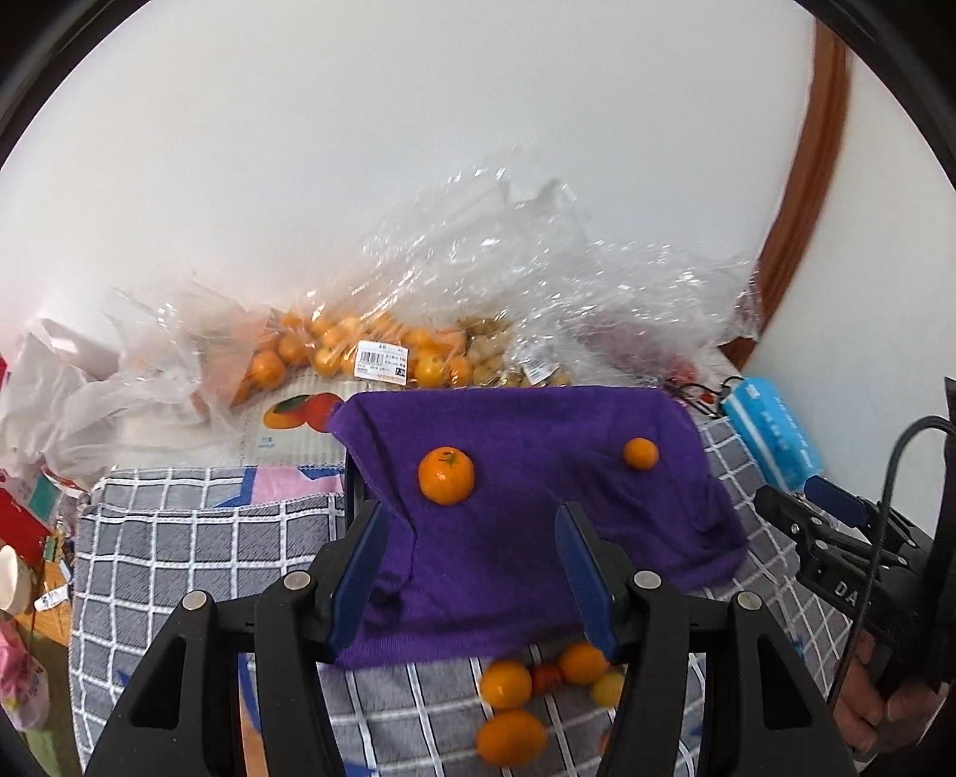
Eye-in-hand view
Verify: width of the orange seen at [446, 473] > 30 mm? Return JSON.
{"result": true}
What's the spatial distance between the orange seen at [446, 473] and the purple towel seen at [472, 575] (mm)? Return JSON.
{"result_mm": 77}
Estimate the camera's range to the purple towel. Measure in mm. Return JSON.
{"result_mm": 246}
